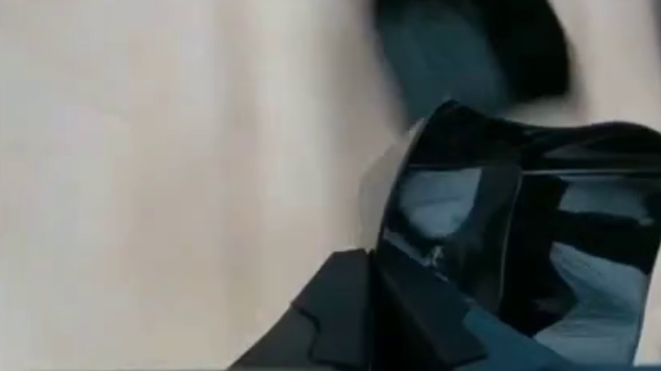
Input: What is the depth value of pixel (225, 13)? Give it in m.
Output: It's 0.232 metres away.
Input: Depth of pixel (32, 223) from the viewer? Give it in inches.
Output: Roughly 8.3 inches from the viewpoint.
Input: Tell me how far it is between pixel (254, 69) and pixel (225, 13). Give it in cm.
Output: I get 2.9 centimetres.
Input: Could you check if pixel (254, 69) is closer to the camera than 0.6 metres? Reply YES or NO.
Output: YES.
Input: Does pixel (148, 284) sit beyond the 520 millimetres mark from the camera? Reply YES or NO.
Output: NO.
